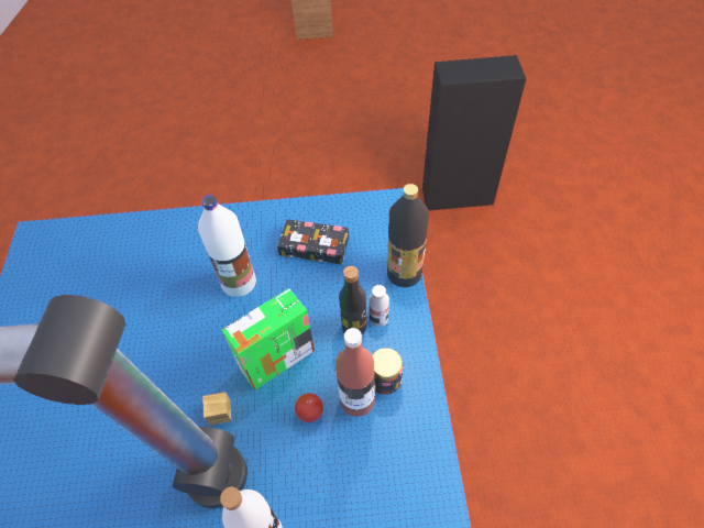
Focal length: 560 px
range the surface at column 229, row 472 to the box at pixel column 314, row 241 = 59 centimetres
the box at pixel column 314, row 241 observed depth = 145 centimetres
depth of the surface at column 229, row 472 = 111 centimetres
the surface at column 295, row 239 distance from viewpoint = 145 centimetres
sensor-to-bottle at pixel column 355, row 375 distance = 106 centimetres
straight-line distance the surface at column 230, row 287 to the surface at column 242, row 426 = 34 centimetres
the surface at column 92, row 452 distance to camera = 120 centimetres
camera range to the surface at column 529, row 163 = 270 centimetres
